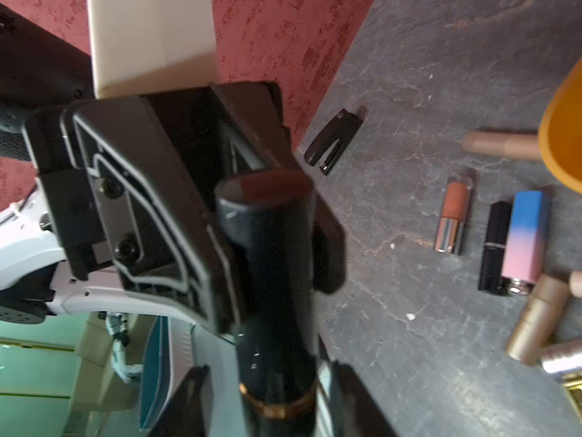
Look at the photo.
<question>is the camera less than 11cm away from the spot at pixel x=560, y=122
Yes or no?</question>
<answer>no</answer>
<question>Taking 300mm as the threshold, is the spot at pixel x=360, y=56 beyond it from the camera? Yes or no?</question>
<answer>yes</answer>
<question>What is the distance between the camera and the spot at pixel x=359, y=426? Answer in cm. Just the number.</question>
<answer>7.4</answer>
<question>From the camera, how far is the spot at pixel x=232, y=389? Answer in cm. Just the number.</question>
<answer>63.5</answer>
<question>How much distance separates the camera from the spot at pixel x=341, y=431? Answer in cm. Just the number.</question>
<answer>7.5</answer>
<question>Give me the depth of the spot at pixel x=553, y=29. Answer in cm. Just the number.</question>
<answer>32.0</answer>
